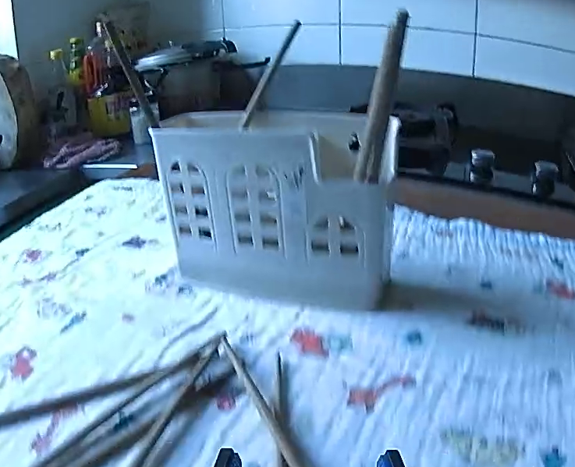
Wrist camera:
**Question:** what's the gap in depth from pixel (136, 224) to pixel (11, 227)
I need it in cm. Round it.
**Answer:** 22 centimeters

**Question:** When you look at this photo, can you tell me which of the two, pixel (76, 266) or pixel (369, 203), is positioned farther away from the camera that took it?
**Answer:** pixel (76, 266)

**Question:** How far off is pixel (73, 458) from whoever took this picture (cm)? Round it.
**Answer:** 25 centimeters

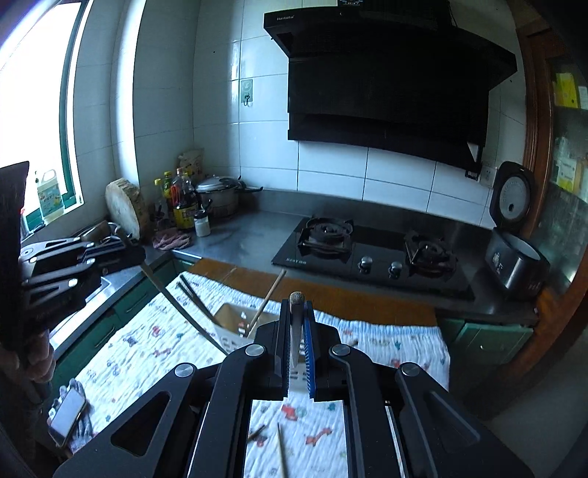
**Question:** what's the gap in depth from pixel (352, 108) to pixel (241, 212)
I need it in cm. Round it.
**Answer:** 41 centimeters

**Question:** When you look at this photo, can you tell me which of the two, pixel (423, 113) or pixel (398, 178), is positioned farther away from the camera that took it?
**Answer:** pixel (398, 178)

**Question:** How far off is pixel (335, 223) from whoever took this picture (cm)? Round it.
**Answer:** 96 centimeters

